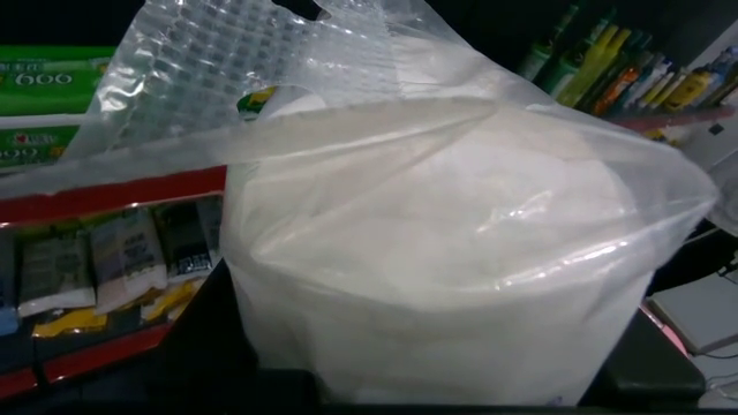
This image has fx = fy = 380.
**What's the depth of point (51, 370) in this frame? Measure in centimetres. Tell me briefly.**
Estimated at 60.4 cm.

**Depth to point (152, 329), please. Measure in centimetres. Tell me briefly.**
67.4 cm from the camera.

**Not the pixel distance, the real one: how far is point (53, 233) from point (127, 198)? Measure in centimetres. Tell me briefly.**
Roughly 41.2 cm in a straight line.

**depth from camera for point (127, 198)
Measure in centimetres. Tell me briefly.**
About 37.7 cm from the camera.

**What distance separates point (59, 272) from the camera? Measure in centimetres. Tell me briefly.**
63.0 cm from the camera.

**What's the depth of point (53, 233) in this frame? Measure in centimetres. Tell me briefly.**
Somewhere near 65.3 cm.

